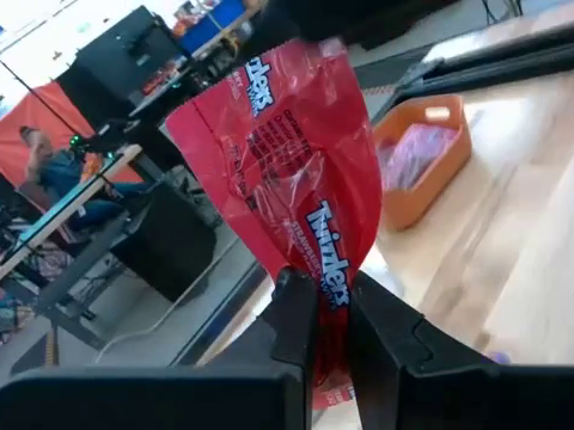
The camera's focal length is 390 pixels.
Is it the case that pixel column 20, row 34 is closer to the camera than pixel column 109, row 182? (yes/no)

no

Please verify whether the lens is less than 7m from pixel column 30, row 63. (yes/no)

yes

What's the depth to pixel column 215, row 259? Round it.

2.7m

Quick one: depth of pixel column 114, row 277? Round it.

3.1m

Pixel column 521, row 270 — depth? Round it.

0.3m

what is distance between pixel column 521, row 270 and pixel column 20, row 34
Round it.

4.3m

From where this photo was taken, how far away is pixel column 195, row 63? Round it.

3.1m

